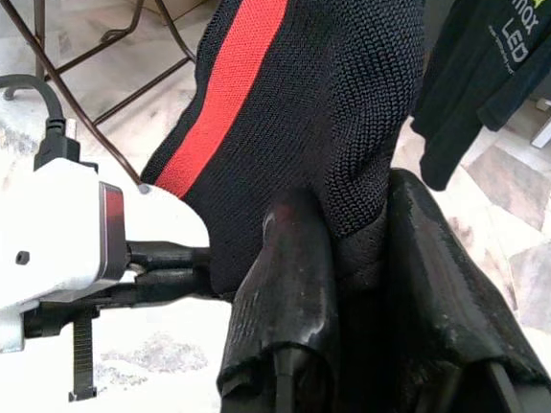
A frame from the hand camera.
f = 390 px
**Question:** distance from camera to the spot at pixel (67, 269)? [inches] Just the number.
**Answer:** 5.4

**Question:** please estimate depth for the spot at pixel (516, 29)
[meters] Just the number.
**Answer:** 0.700

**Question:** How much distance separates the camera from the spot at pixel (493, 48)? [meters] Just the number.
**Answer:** 0.753

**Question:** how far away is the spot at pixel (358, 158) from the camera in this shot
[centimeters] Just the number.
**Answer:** 7.3

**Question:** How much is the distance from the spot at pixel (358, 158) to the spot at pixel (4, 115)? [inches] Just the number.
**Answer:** 56.1

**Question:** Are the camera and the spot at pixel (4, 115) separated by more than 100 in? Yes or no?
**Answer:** No

